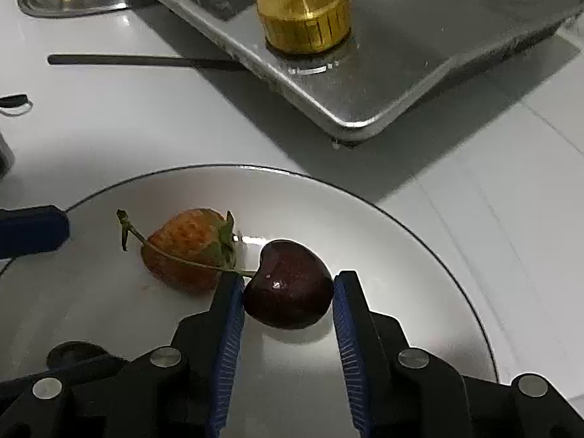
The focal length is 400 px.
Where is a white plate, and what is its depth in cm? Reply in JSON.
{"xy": [89, 290], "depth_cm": 14.5}
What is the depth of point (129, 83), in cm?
26.4
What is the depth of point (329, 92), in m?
0.15
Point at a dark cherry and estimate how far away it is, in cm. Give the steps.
Pixel: (287, 292)
Endpoints: (274, 327), (308, 249)
Apparent span = √((308 − 274)² + (327 − 249)²) = 85 px
Actual span ≈ 2.6 cm
Distance = focal length × actual span / apparent span = 400 × 2.6 / 85 = 12.2 cm
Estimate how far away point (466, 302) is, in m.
0.12
